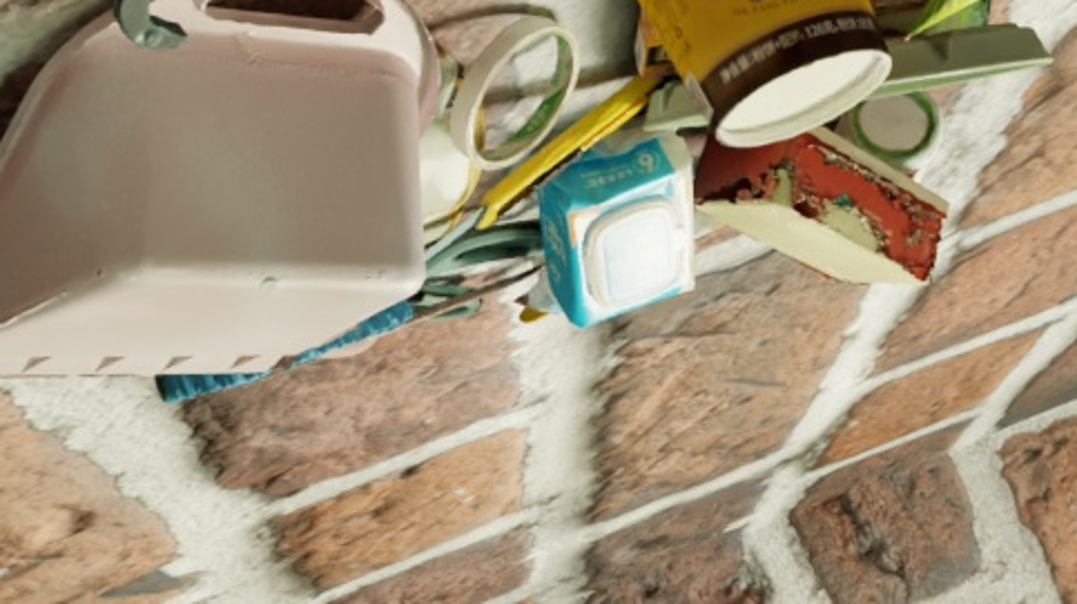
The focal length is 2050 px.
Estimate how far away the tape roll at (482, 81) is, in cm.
106.5
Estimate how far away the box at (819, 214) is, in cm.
131.9
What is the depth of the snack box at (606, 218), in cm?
137.6
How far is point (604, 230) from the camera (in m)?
1.23
